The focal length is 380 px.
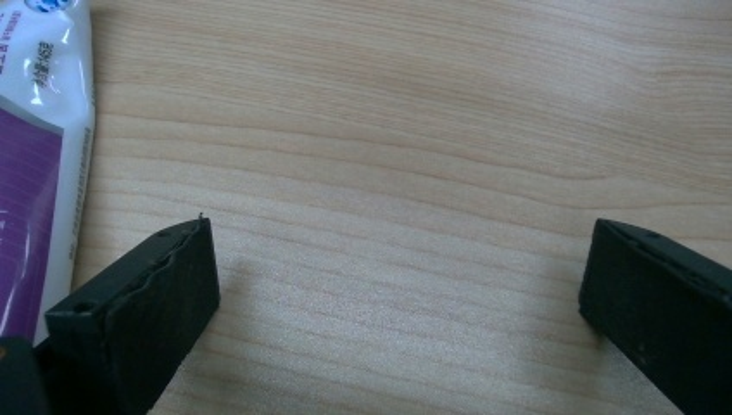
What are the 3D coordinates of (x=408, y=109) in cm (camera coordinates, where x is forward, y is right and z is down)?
(12.5, 1.5, -3.3)

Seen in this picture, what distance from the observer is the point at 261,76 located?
0.432 feet

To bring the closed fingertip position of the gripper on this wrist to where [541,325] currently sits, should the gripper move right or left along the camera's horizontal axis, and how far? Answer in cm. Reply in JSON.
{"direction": "right", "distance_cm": 3.6}

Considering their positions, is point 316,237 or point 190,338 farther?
point 316,237

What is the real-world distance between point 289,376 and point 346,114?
80mm

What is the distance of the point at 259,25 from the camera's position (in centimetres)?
14.4

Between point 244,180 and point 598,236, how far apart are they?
0.094 meters

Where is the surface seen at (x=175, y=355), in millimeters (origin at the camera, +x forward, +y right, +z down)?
(70, -35, 27)

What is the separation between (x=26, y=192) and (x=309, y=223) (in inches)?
2.78

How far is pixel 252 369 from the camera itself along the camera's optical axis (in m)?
0.090

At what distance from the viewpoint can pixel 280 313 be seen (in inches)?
3.76

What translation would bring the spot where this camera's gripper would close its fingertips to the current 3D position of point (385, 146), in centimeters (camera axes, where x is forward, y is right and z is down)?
(0.6, -0.2, -2.8)

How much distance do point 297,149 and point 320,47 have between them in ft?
0.151

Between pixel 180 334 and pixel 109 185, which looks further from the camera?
pixel 109 185

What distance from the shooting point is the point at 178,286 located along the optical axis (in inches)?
2.77

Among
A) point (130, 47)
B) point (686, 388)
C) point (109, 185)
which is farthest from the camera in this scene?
point (130, 47)

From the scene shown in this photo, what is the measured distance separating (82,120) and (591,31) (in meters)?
0.181

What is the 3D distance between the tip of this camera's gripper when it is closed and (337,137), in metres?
0.036

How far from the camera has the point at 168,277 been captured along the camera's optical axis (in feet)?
0.221

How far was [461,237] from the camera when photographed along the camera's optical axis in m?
0.105

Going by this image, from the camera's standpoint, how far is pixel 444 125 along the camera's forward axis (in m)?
0.122

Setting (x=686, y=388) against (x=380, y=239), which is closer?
(x=686, y=388)

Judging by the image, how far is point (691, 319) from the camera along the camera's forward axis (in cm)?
6.1

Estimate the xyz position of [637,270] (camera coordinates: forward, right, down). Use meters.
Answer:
(0.071, 0.052, 0.012)

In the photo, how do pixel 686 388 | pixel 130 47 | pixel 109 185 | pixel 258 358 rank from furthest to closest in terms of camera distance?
pixel 130 47, pixel 109 185, pixel 258 358, pixel 686 388

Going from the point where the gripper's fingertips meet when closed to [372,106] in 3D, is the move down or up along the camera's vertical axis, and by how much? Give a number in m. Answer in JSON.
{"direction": "up", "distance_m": 0.042}
